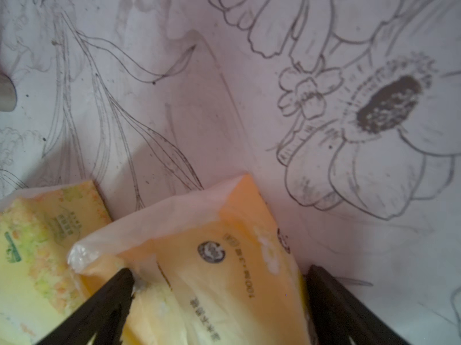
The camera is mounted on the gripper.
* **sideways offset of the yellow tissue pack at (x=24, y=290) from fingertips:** 10.2 cm to the left
